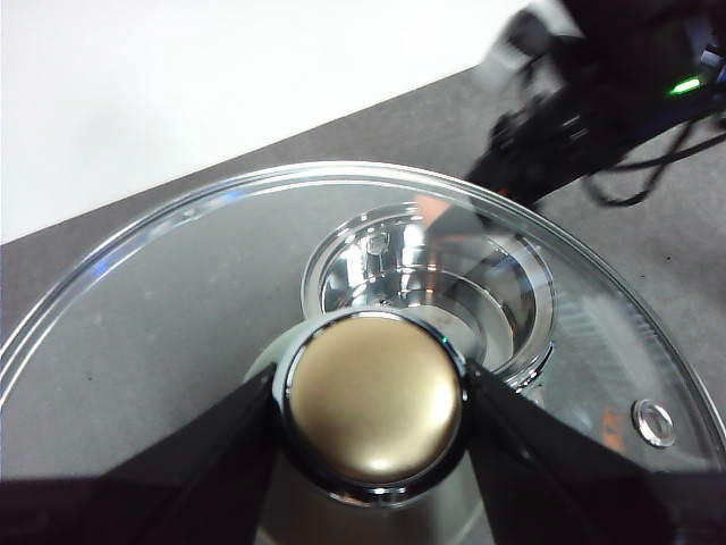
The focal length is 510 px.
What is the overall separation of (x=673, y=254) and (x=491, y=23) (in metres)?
0.565

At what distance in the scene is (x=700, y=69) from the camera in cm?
28.3

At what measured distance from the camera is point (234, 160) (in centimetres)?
84.1

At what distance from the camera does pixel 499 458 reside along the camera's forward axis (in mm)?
99

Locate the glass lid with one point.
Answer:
(170, 307)

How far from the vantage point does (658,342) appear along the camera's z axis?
204 mm

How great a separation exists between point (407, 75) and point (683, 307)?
60.2 cm

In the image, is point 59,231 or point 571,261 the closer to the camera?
point 571,261

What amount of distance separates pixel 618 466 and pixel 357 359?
0.051 metres

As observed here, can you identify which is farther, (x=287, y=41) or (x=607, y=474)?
(x=287, y=41)

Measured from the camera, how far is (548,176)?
35.5cm

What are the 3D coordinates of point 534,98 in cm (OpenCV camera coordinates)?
(10.7, -11.5, 33.9)

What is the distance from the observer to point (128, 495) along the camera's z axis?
63mm

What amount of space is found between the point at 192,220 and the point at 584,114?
24.1 centimetres

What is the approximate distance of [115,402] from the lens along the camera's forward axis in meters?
0.559

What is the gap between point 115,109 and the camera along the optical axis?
0.689 m

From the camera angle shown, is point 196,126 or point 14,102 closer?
point 14,102

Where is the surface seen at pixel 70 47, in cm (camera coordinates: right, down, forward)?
(-35.5, -26.8, 61.1)
